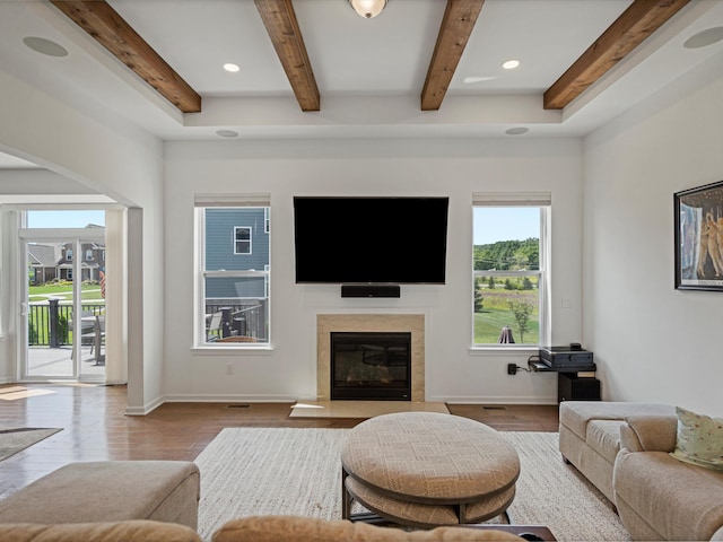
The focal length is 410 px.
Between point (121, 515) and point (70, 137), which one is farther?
point (70, 137)

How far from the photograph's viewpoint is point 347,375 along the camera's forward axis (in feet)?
14.2

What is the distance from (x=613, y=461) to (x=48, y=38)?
13.5 feet

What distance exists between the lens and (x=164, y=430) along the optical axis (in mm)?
3574

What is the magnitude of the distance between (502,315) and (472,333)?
0.40 m

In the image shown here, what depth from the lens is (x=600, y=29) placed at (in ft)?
8.89

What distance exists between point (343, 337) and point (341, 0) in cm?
300

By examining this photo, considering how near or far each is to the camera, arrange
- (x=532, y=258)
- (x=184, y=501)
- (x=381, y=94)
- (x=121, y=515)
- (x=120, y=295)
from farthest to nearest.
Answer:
(x=120, y=295), (x=532, y=258), (x=381, y=94), (x=184, y=501), (x=121, y=515)

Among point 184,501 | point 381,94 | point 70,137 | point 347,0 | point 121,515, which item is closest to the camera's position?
point 121,515

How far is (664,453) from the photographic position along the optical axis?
6.75 ft

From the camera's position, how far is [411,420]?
2.41 m

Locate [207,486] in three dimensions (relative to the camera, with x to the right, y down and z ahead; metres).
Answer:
(-0.99, 1.39, 2.61)

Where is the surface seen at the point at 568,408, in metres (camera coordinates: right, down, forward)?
(1.45, 0.96, 2.83)

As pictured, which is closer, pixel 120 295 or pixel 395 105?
pixel 395 105

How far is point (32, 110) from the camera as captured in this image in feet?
8.77

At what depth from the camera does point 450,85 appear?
355cm

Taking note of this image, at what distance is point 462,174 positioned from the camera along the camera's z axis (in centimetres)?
426

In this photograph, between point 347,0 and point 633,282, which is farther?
point 633,282

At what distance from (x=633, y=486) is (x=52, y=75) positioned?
433 centimetres

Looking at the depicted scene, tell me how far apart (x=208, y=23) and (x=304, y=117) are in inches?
50.5

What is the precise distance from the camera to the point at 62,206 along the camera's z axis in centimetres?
532

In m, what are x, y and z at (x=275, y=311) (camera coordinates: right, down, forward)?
(-0.92, 0.43, 4.34)

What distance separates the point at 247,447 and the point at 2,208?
483 centimetres
